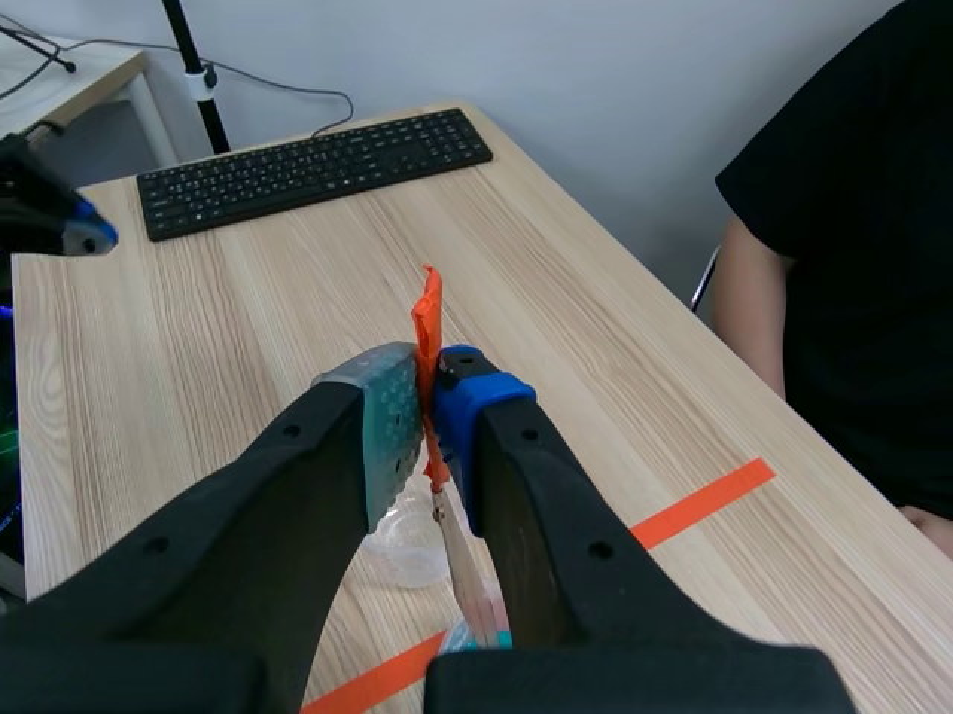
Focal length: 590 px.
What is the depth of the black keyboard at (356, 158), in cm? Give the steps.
Actual span ≈ 42.2 cm
Endpoints: (144, 209), (474, 130)
Span in the image = sqrt((474 - 144)^2 + (209 - 130)^2) = 339 px
Distance = focal length * actual span / span in the image = 590 * 42.2 / 339 = 73.4 cm
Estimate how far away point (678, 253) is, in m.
0.990
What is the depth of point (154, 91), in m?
0.994
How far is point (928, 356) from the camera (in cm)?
54.9
